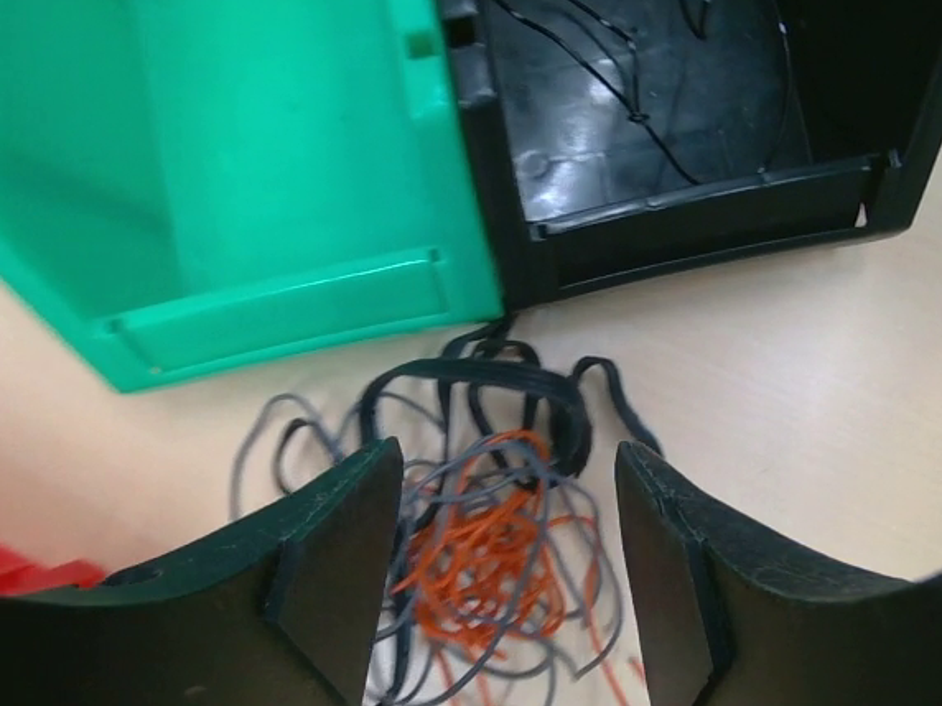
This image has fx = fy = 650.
<question>Quick one: fingertip distance to the black bin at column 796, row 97?</question>
<answer>6.3 inches</answer>
